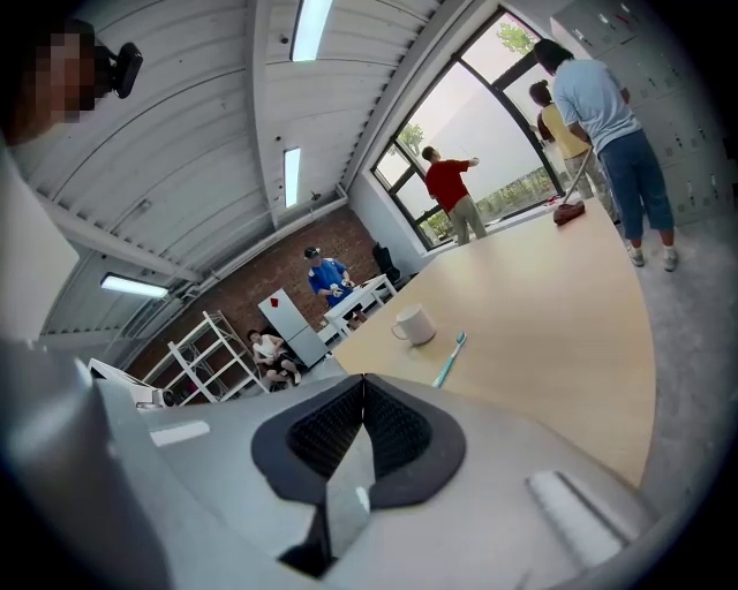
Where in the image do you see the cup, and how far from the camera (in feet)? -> (414, 325), 1.4 ft
